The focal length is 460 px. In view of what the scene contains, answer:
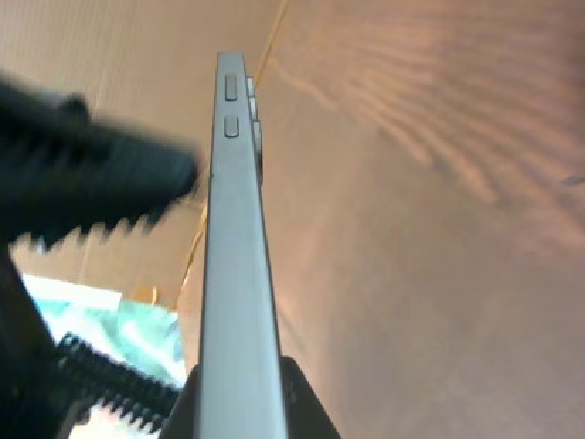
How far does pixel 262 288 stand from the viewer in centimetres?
7.8

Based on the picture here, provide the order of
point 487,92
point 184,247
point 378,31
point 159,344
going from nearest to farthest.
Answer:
point 487,92
point 378,31
point 184,247
point 159,344

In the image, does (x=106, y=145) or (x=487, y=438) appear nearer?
(x=106, y=145)

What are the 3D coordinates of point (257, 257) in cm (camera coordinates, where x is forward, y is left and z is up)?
(8.3, 0.7, -0.7)

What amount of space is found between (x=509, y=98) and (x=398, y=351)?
0.507 feet

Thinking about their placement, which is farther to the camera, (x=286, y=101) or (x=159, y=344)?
(x=159, y=344)

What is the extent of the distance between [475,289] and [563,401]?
6.5cm

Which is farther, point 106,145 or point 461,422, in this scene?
point 461,422

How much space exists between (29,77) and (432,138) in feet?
1.848

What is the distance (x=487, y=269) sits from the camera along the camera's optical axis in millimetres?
245

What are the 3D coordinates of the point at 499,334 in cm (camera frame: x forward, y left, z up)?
(23.0, -9.6, -5.5)

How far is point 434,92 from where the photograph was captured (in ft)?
1.045

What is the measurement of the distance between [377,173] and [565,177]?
14.4cm

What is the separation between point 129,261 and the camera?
76.8 centimetres

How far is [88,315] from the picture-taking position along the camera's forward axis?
0.790 metres

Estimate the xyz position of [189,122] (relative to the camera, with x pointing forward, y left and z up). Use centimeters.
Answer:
(69.5, 16.0, 14.9)

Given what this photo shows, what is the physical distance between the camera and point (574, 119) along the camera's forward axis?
0.744 ft

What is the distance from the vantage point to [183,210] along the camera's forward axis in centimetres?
75.7

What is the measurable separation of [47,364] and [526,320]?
0.204 meters

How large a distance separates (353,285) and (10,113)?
28.6 centimetres

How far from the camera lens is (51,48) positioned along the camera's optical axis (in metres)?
0.598

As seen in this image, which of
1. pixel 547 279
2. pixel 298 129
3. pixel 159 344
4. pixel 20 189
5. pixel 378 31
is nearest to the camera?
pixel 20 189

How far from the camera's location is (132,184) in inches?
2.98
